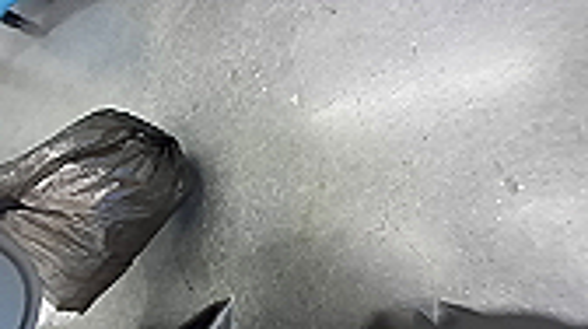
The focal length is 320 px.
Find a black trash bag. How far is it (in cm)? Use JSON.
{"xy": [96, 190], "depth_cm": 47.7}
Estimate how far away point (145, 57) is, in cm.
87.0
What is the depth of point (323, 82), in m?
0.564
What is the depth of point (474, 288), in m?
0.400
